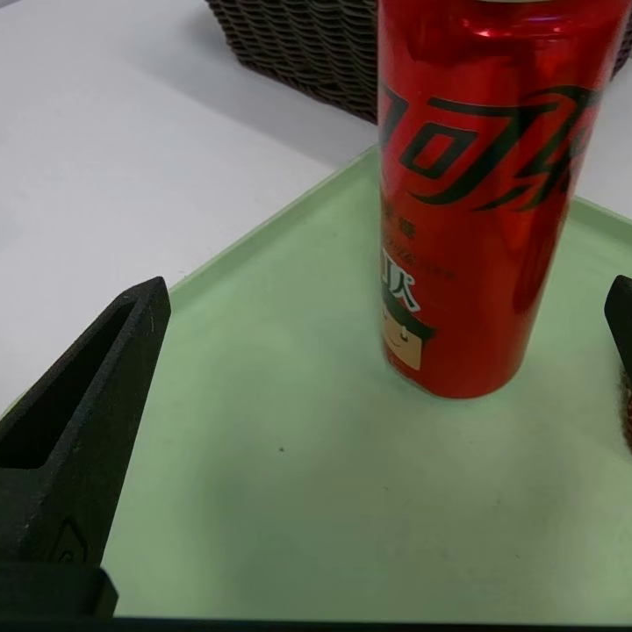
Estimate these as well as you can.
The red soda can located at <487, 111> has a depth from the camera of 124 millimetres.
